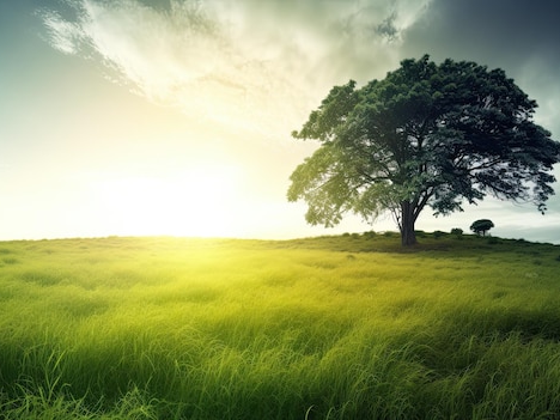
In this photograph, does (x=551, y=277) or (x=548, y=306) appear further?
(x=551, y=277)

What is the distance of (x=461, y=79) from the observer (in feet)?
62.7

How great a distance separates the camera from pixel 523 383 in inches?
111

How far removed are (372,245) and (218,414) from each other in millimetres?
22436

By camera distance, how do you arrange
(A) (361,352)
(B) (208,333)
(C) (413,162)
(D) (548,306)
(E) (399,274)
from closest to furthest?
(A) (361,352), (B) (208,333), (D) (548,306), (E) (399,274), (C) (413,162)

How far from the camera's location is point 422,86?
60.8 feet

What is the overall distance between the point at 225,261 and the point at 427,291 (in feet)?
27.1

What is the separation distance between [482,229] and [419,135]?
16.3 m

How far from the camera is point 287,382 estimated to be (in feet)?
8.19

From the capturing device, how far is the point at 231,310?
4620mm

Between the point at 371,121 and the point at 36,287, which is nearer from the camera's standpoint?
the point at 36,287

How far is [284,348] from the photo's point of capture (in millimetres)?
3155

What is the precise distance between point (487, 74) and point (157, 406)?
24.5 m

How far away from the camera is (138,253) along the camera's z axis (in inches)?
699

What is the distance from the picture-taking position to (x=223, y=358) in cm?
280

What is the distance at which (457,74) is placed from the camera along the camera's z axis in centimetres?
1951

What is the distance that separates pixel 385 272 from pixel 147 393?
823 cm

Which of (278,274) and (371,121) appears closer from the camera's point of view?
(278,274)

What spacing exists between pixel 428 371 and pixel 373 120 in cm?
1800

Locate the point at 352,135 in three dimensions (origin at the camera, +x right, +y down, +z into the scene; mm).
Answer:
(4477, -4588, 19271)

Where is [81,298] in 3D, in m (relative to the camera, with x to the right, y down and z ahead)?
(-3.66, 1.64, 5.62)

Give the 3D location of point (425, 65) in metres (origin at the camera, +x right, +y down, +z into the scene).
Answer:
(9.54, -9.50, 20.54)

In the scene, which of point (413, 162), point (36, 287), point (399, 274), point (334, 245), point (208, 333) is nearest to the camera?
point (208, 333)
